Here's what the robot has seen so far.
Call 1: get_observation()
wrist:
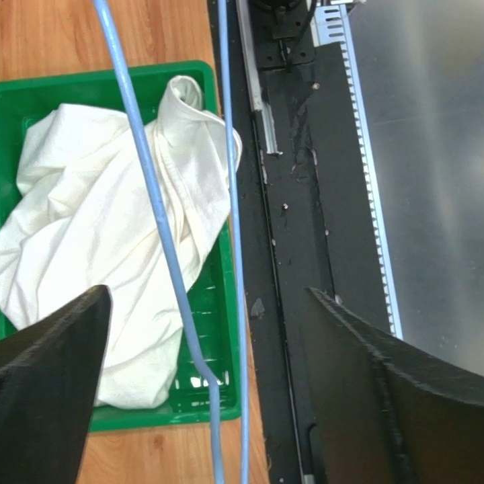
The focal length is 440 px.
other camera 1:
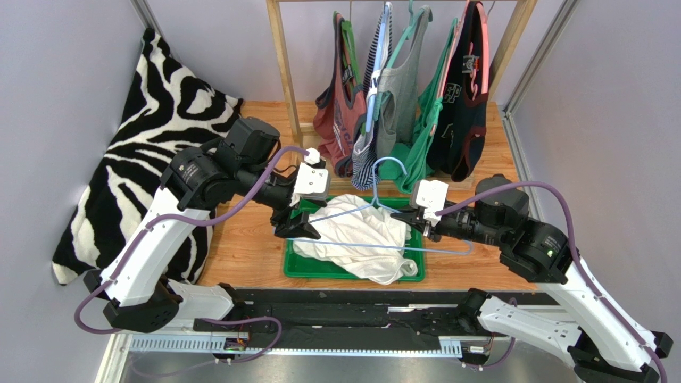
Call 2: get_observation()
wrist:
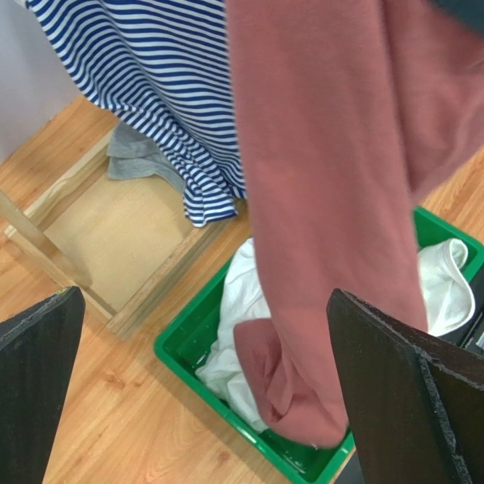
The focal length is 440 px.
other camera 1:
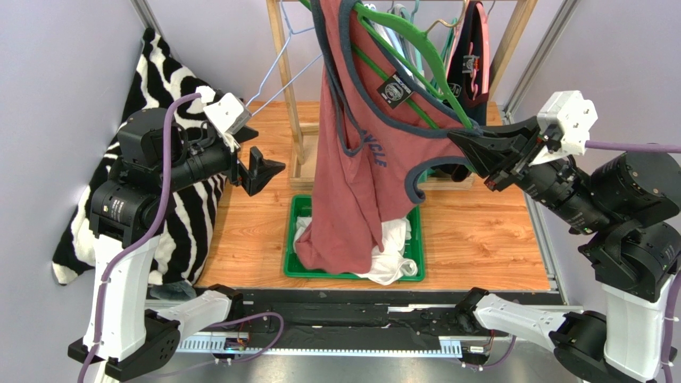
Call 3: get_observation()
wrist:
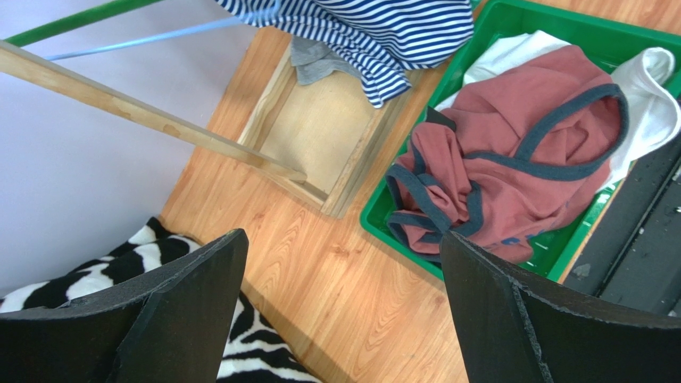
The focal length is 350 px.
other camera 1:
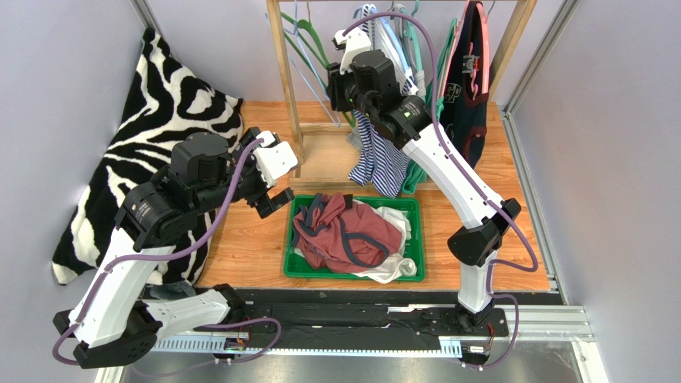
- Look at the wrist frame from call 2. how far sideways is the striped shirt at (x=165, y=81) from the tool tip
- Roughly 5.1 cm to the left.
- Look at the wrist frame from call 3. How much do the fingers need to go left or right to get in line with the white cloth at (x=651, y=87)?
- It's 32.2 cm to the right.
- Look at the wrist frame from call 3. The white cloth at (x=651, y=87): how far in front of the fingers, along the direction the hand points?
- Approx. 23.9 cm.
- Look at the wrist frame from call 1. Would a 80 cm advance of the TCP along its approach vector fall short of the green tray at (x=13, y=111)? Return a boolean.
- false
